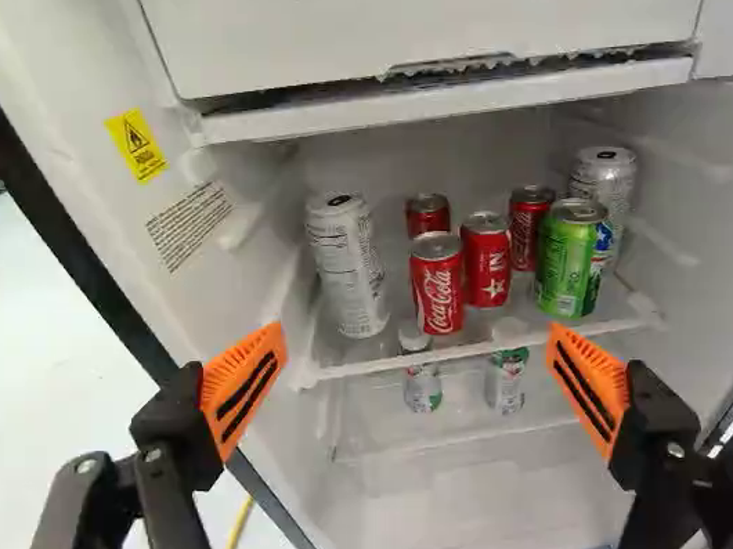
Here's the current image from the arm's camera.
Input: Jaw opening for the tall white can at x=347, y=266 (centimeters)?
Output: 5.9 cm
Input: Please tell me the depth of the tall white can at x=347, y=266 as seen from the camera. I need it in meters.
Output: 0.315 m
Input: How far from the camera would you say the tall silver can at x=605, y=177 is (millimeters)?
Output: 329 mm
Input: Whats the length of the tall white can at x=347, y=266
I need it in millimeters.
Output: 155 mm
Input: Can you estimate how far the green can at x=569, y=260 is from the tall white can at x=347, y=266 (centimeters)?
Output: 21.2 cm
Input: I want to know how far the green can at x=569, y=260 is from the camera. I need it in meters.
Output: 0.318 m
